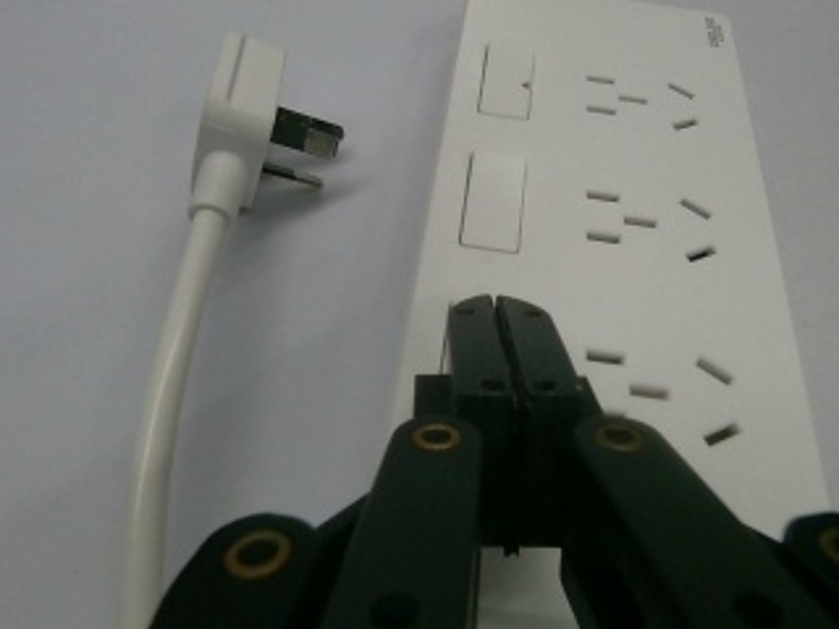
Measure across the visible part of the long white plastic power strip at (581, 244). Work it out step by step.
Physical size ≈ 8.4 cm
Opposite edges: (430, 217), (783, 282)
Size in the image = √((783 − 430)² + (282 − 217)²) = 359 px
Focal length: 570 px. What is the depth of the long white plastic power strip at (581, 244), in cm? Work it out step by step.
Distance from the camera = focal length × physical size ÷ size in the image = 570 × 8.4 ÷ 359 = 13.3 cm
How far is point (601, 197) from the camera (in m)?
0.141
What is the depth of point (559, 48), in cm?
16.7
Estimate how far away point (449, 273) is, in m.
0.127
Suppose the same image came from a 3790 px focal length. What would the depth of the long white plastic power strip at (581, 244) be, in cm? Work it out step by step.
Distance from the camera = focal length × physical size ÷ size in the image = 3790 × 8.4 ÷ 359 = 88.7 cm
